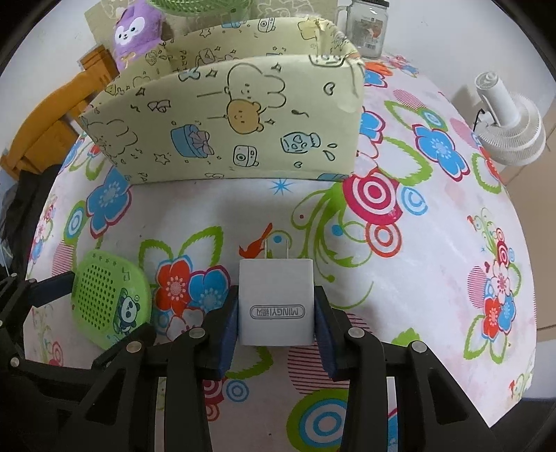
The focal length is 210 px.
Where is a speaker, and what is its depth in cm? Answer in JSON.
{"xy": [109, 299], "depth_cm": 11.6}
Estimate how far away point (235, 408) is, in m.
0.106
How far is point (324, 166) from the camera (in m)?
0.139
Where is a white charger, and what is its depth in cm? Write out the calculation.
Position in the image: (276, 303)
Edge pixels: (276, 258), (276, 346)
Size in the image = 346 - 258 = 88 px
Actual size ~ 4.6 cm
Distance = focal length * actual size / size in the image = 210 * 4.6 / 88 = 11.0 cm
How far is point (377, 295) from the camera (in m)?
0.129
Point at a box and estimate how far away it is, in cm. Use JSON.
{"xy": [226, 129], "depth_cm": 11.3}
